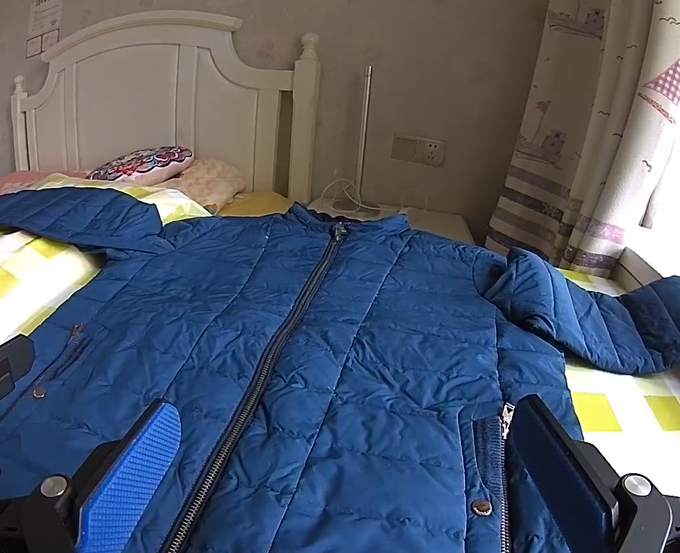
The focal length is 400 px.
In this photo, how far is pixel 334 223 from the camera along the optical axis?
0.584 metres

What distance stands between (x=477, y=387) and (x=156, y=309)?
0.297 meters

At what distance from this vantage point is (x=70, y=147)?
4.356 ft

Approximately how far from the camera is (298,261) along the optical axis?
48.9cm

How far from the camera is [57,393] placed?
0.243 metres

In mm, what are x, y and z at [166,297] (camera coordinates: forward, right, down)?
(382, -178, 20)

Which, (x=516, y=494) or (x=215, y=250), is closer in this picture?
(x=516, y=494)

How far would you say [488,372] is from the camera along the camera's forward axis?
312 mm

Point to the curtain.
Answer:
[602, 111]

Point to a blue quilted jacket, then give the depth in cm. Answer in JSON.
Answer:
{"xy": [345, 381], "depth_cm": 29.6}

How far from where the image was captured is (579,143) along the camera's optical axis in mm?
796

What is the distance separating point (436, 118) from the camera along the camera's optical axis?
3.790 ft

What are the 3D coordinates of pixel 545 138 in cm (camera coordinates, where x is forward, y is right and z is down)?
(84.9, 50.5, -34.7)

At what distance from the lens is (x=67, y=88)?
3.998 feet

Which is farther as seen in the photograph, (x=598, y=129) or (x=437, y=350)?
(x=598, y=129)

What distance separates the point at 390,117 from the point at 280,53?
416mm

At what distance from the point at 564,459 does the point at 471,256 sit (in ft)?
1.572

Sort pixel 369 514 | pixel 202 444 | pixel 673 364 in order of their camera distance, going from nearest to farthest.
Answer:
pixel 369 514 → pixel 202 444 → pixel 673 364

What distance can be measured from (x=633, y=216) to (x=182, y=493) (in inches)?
27.27
